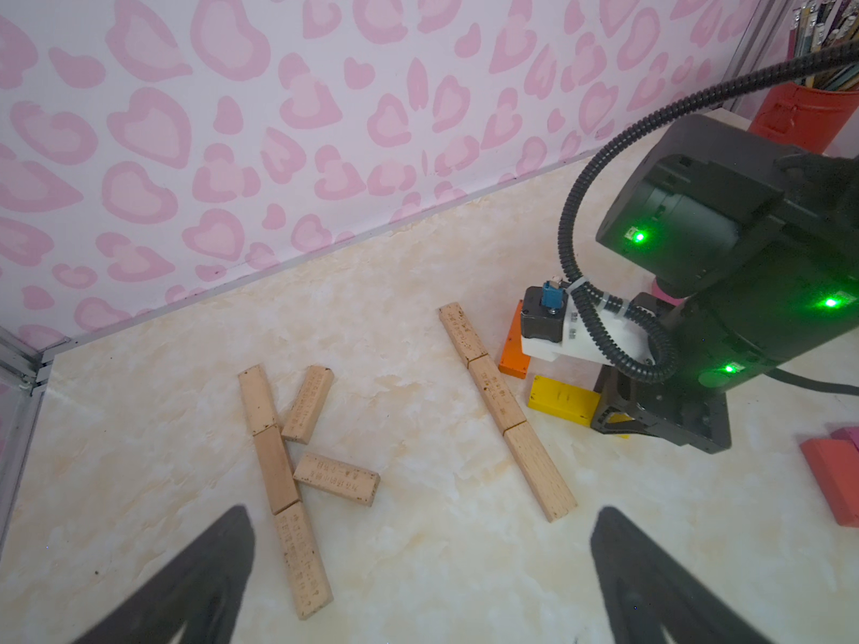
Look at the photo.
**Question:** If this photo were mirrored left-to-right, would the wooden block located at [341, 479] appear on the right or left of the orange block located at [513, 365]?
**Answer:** right

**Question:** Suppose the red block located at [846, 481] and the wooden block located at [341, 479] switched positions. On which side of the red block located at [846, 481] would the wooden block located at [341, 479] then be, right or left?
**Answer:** right

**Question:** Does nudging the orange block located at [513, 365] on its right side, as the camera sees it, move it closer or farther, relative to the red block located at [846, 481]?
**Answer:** farther

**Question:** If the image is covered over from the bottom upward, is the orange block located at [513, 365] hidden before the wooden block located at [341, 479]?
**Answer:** no

